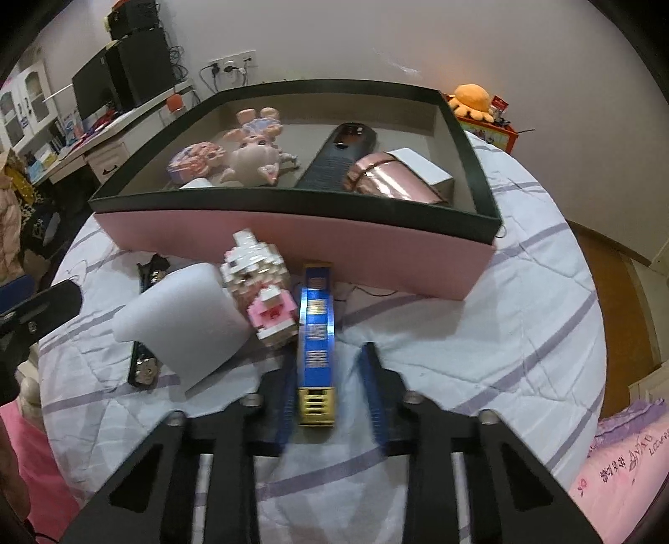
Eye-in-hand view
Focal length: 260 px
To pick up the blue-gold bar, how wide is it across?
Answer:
15 millimeters.
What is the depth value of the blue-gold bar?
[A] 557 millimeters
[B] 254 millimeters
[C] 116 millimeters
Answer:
C
